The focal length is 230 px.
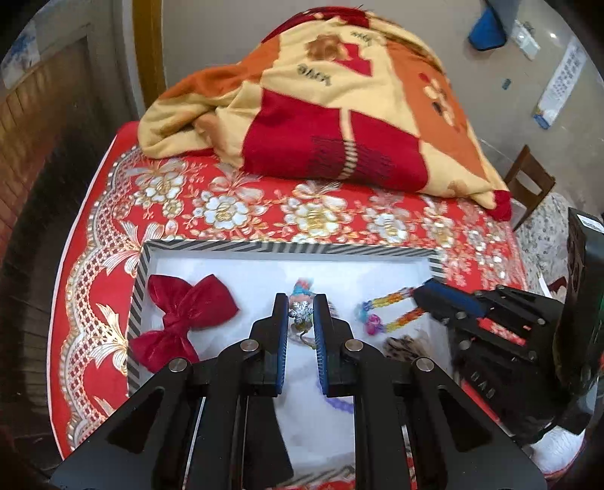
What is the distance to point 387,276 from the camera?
26.2cm

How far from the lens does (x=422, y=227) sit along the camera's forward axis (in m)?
0.32

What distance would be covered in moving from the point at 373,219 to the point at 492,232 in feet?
1.07

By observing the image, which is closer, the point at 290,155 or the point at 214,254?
the point at 214,254

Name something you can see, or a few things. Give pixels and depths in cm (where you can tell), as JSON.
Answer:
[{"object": "snowflake charm", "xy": [301, 311]}, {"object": "striped tray", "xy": [287, 247], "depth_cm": 22.1}]

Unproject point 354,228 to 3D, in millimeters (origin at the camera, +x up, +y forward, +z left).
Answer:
(22, 286, -70)

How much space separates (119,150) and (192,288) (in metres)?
0.28

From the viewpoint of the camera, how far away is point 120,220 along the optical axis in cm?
21.9

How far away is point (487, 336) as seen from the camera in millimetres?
99

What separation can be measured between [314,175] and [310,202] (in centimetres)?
3.8

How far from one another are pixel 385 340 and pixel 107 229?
0.34 meters

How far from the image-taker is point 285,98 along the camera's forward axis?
277 mm

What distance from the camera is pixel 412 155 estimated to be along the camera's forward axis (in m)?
0.30

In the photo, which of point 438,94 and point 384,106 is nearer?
point 384,106

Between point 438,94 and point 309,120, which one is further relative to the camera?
point 438,94

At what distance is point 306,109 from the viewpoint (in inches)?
11.40

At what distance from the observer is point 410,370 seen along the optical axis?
0.07 meters

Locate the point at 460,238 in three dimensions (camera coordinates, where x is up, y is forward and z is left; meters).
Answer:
(0.015, 0.333, -0.280)
